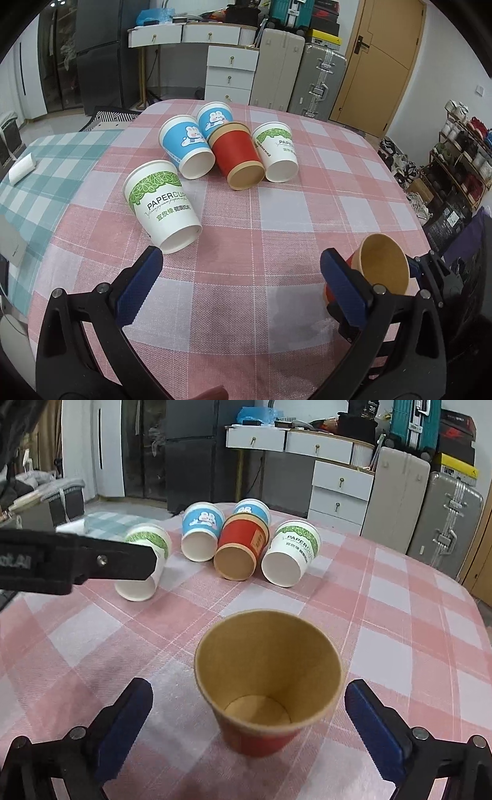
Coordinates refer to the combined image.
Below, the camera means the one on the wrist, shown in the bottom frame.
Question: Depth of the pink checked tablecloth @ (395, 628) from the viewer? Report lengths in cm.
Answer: Around 26.1 cm.

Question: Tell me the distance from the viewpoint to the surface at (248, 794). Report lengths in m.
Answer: Around 0.118 m.

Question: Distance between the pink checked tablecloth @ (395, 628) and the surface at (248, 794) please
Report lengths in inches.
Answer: Around 10.0 in.

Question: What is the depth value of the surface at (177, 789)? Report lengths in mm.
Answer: Around 116 mm.

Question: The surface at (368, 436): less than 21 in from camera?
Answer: No.

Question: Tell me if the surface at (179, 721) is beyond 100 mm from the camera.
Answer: Yes.

